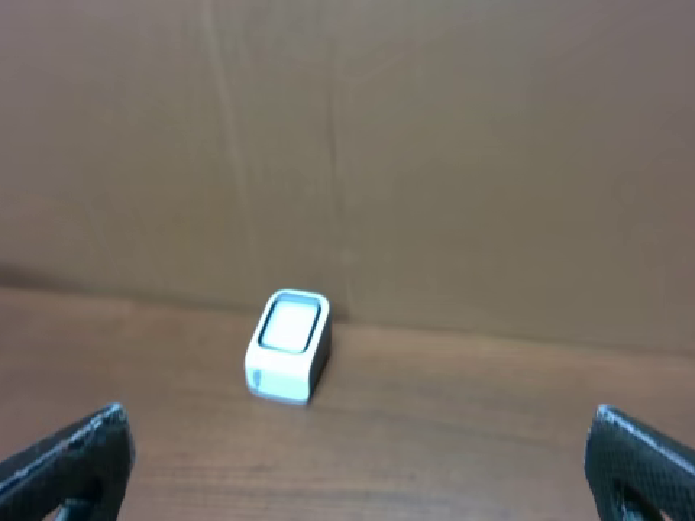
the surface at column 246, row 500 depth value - 50.8 centimetres.
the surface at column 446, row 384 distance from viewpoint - 61.1 centimetres.
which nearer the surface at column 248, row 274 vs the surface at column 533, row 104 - The surface at column 533, row 104.
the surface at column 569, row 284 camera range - 60.8 centimetres.
